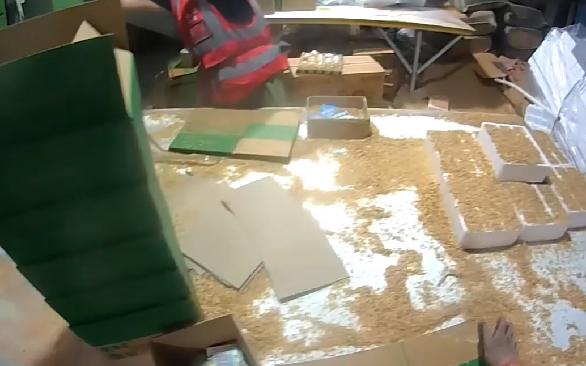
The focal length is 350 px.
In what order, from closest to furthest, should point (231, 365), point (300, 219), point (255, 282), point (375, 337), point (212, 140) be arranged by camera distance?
1. point (231, 365)
2. point (375, 337)
3. point (255, 282)
4. point (300, 219)
5. point (212, 140)

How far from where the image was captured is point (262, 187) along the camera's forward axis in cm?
104.0

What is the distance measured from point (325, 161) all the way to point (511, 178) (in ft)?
1.97

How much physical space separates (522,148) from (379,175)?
19.00 inches

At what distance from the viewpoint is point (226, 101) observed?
1299mm

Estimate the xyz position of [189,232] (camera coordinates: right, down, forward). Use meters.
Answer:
(-0.272, 0.133, 0.883)

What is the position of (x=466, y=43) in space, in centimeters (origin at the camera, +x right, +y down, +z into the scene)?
(176.5, -139.9, 302.1)

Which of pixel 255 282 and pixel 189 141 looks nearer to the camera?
pixel 255 282

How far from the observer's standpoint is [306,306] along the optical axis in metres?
0.74

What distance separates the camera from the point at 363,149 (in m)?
1.18

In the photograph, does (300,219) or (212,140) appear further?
(212,140)

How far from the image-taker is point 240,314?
0.72m

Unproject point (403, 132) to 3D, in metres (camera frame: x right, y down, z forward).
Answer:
(0.420, -0.190, 1.268)

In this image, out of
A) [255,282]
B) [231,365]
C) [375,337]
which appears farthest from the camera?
[255,282]

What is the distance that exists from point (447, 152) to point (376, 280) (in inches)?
20.09

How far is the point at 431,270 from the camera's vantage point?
78.5 centimetres

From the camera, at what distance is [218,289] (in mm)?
756

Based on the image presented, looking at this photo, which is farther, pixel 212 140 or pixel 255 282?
pixel 212 140

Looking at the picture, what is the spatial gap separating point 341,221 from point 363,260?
0.464ft

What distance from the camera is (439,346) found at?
2.000ft

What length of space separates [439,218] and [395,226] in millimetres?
133

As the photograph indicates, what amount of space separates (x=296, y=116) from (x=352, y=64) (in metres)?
0.94

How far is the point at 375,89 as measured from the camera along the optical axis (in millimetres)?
2147
